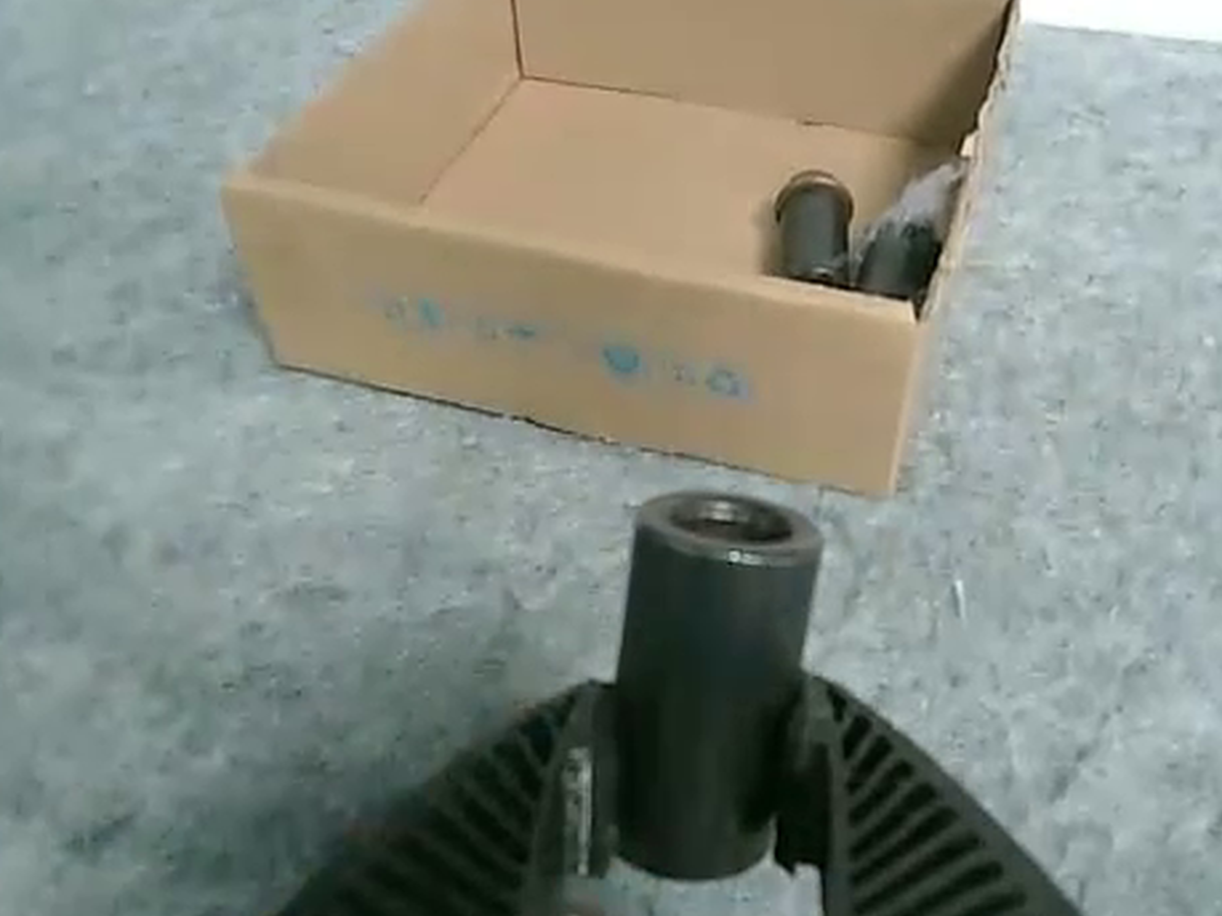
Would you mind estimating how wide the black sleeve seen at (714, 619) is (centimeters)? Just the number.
1.9

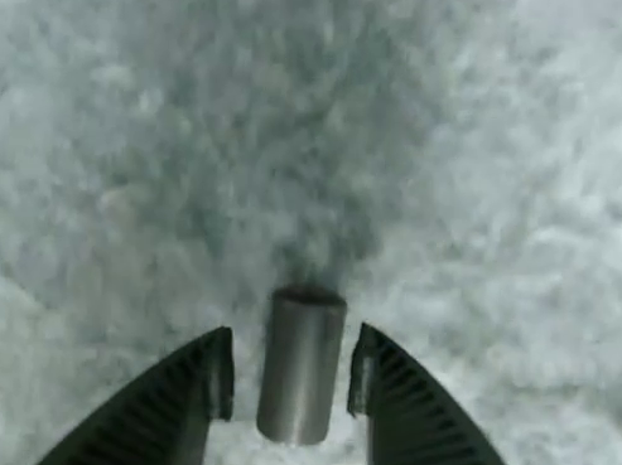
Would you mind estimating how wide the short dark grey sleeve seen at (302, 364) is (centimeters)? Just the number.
1.7

